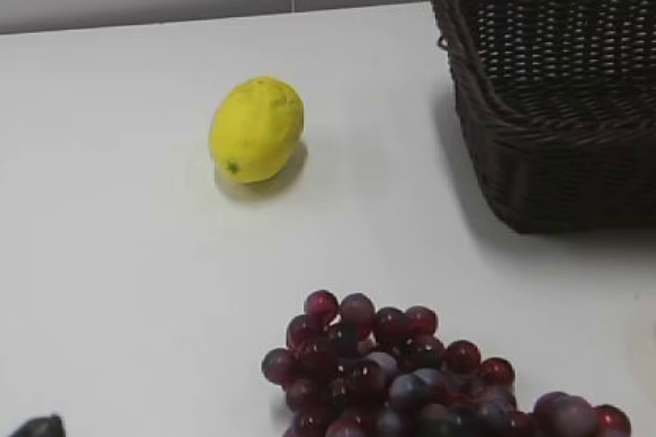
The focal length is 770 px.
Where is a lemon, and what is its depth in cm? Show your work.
Location: (259, 129)
Edge pixels: (250, 185), (263, 76)
Size in the image = √((263 − 250)² + (185 − 76)²) = 110 px
Real size ≈ 6.7 cm
Depth = focal length × real size ÷ size in the image = 770 × 6.7 ÷ 110 = 46.9 cm
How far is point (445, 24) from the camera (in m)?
0.450
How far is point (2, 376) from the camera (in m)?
0.408
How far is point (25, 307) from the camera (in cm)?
44.0
